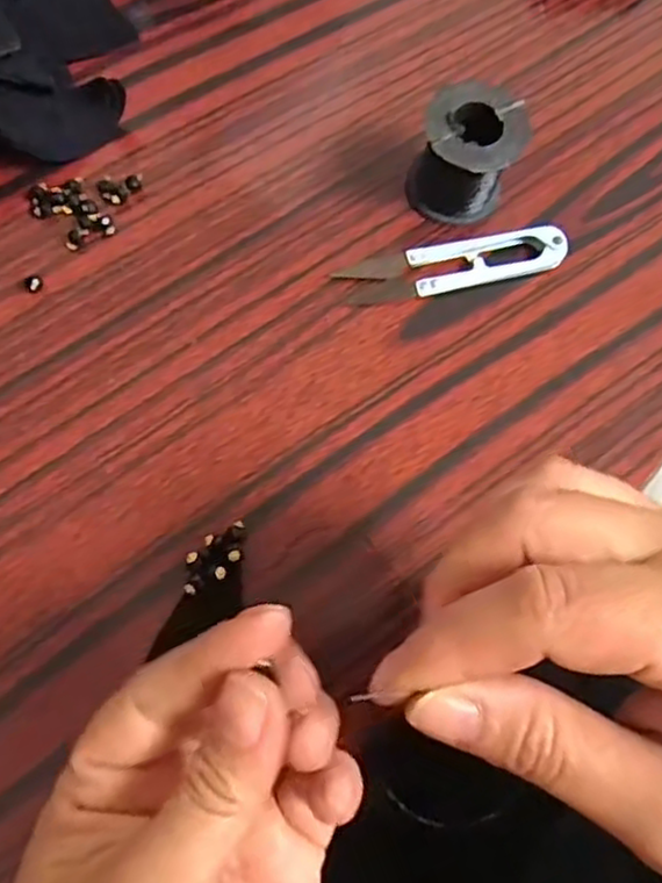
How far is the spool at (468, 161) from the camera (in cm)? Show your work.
Endpoints: (491, 84), (448, 224)
Physical span ≈ 6.3 cm
Apparent span = √((491 - 448)² + (224 - 84)²) = 146 px
Focal length ≈ 780 px
Depth = focal length × physical span / apparent span = 780 × 6.3 / 146 = 33.7 cm
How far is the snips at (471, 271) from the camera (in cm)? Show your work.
Endpoints: (332, 279), (565, 234)
Physical span ≈ 10.3 cm
Apparent span = √((565 - 332)² + (279 - 234)²) = 237 px
Depth = focal length × physical span / apparent span = 780 × 10.3 / 237 = 33.9 cm
